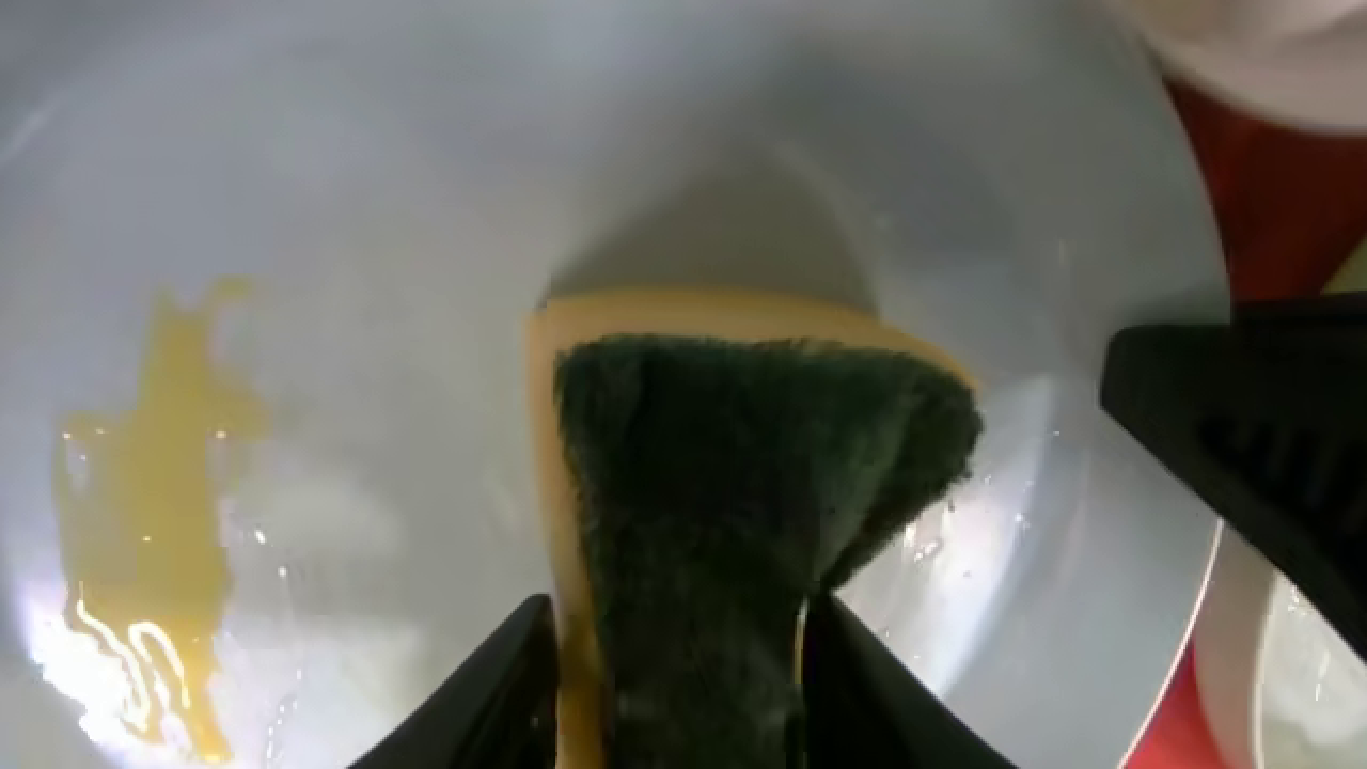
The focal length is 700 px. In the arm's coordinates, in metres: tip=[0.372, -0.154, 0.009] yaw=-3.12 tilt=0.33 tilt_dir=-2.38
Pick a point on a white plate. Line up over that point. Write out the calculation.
White plate: at (430, 161)
Where the gripper would land: (678, 631)
Gap right in the image ≈ -0.029 m
Gap up in the image ≈ 0.062 m
Image right, in the arm's axes = (cos(yaw), sin(yaw)) = (cos(-3.12), sin(-3.12)) = (-1.000, -0.022)
Image up, in the arm's axes = (-sin(yaw), cos(yaw)) = (0.022, -1.000)
Move = gap right * image right + gap up * image up = -0.029 * (-1.000, -0.022) + 0.062 * (0.022, -1.000) = (0.030, -0.061) m
New position = tip + move = (0.372, -0.154) + (0.030, -0.061) = (0.402, -0.215) m
Distance to move = sqrt(0.030^2 + (-0.061)^2) = 0.068 m
Lined up before the move (within 0.02 m)? 0.068 >= 0.02, so no
